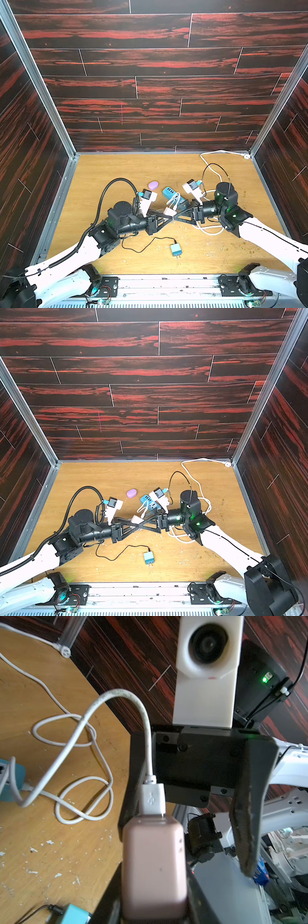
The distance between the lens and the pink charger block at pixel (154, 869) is 2.6 inches.
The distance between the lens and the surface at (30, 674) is 17.2 inches.
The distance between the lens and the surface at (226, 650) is 3.7 inches.
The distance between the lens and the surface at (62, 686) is 20.6 inches.
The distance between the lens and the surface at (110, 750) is 20.9 inches.
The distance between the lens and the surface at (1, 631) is 18.0 inches.
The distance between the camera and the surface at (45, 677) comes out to 19.3 inches.
